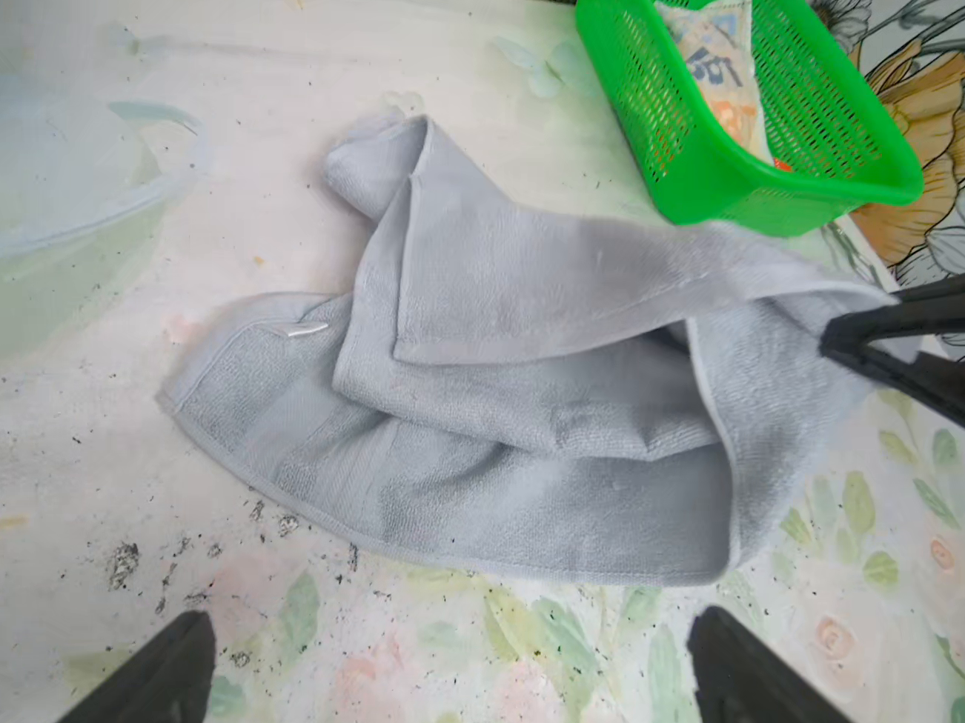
Relative to the large plain grey terry towel at pixel 480,412, is the gripper on the left side? True or false?

True

Would moving the gripper ahead by 9 cm leave its fingertips short of the large plain grey terry towel at pixel 480,412? True or false?

True

